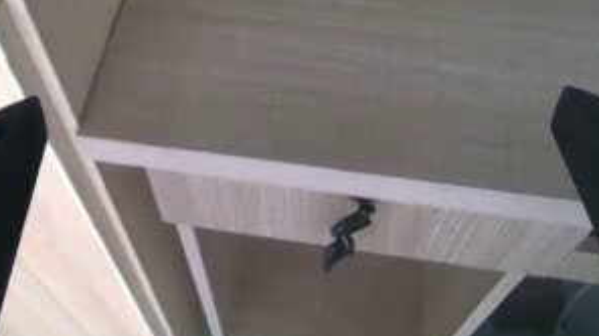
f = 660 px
In the real scene, pixel <506, 79> and pixel <69, 164> are separated by 0.257m, point to point.
Looking at pixel <128, 264> and pixel <245, 300>, the camera sits closer to pixel <128, 264>.
Pixel <506, 79> lies at roughly 0.395m from the camera.
Pixel <65, 247> appears at a camera distance of 0.479m.
The camera sees pixel <69, 164> at a depth of 0.373m.
Straight-line distance, pixel <128, 264> to pixel <245, 300>: 0.365m.
distance from pixel <421, 306> to pixel <65, 247> is roughly 0.526m
